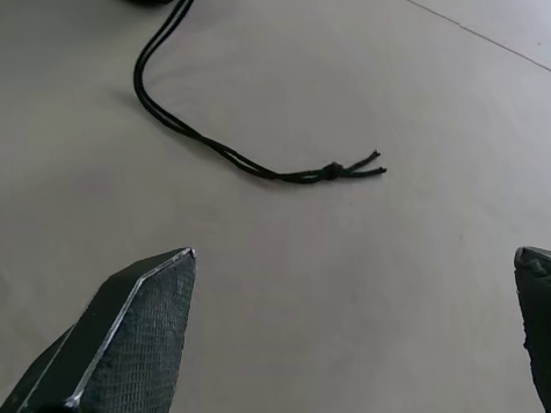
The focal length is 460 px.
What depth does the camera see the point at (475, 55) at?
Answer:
Roughly 10.6 inches
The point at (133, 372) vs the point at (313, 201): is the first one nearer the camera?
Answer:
Yes
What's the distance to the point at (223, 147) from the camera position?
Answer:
Roughly 7.5 inches
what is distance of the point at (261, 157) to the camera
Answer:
Roughly 7.6 inches
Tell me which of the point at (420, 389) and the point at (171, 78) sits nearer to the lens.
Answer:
The point at (420, 389)
